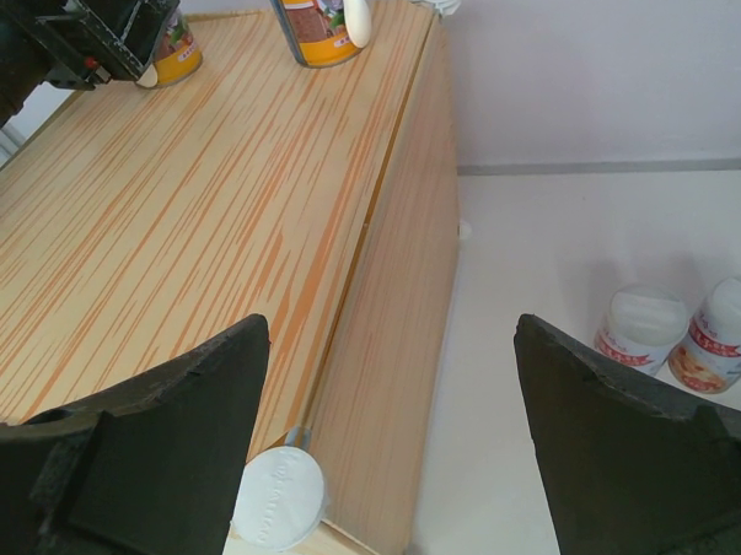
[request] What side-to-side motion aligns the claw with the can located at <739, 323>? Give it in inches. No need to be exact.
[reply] 11 in to the right
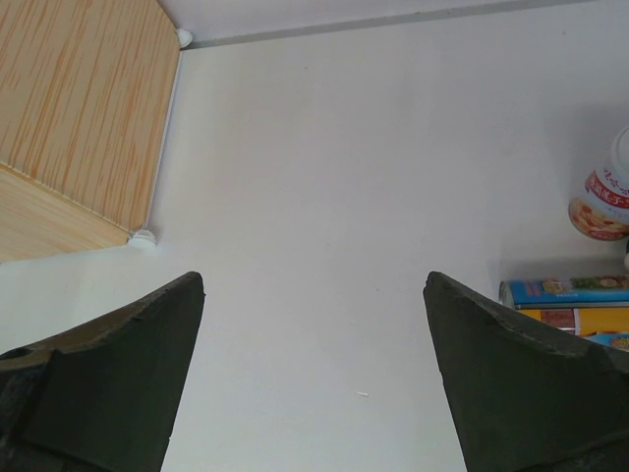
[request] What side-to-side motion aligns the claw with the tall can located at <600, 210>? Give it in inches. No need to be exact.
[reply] 11 in to the right
